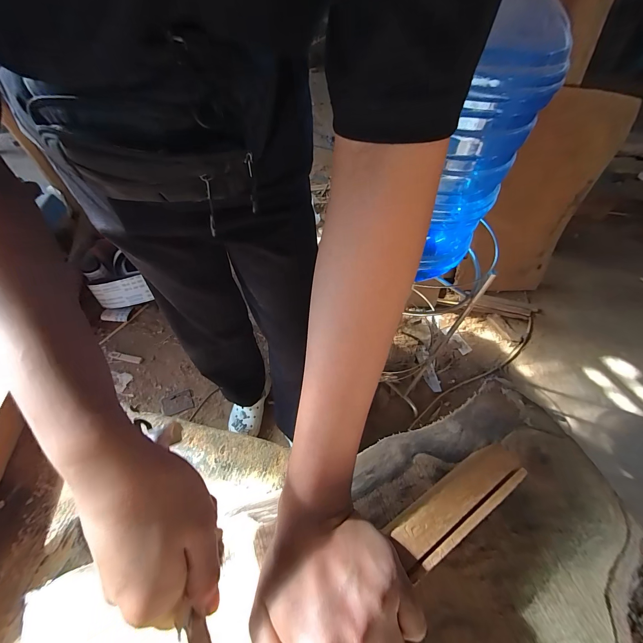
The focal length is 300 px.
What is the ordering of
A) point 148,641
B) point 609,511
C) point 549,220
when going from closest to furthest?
point 148,641
point 609,511
point 549,220

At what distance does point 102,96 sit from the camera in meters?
0.214

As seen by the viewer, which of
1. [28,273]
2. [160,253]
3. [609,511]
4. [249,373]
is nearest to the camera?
[28,273]

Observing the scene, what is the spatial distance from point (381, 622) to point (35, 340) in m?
0.230

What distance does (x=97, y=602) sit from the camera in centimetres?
21.5

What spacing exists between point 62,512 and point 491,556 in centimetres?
35.3

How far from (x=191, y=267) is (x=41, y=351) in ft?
1.075

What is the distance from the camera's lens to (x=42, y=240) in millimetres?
198

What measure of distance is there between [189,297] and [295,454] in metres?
0.418

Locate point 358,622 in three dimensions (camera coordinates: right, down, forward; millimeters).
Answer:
(19, 151, 151)

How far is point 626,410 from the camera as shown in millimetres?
1101

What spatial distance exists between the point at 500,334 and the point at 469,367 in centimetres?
22.5

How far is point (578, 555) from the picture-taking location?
0.229 m

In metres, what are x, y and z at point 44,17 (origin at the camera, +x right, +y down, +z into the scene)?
(-0.168, -0.184, 0.181)

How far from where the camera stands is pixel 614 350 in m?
1.230

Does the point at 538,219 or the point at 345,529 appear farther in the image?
the point at 538,219

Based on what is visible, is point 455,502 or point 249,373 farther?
point 249,373

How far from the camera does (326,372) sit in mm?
173

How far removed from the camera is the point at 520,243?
128.3cm

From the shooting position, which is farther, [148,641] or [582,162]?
[582,162]

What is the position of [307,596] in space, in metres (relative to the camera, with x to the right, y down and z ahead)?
(-0.007, 0.147, 0.159)

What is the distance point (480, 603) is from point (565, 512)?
10.3 cm

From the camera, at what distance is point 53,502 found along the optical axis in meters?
0.262
